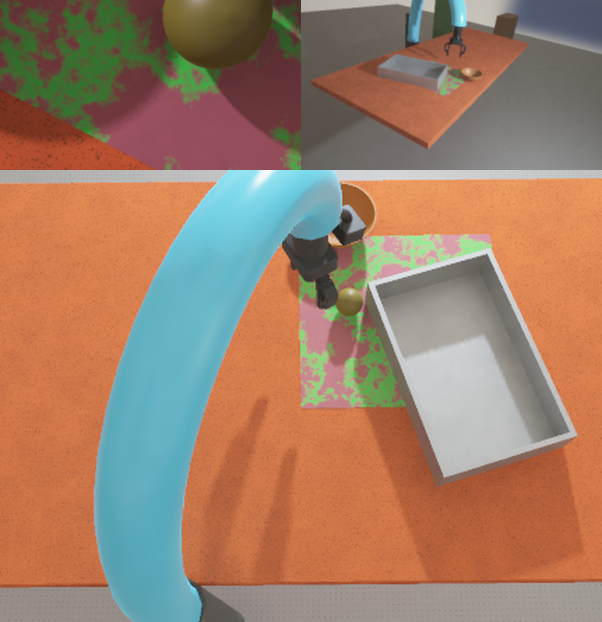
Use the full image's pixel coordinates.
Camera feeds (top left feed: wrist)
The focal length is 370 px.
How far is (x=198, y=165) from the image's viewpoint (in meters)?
0.183

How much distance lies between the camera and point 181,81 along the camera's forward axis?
175 mm

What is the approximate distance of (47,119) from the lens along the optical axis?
177mm

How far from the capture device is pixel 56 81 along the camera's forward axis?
0.567 ft

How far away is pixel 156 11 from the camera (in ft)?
0.553

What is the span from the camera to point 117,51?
171 millimetres
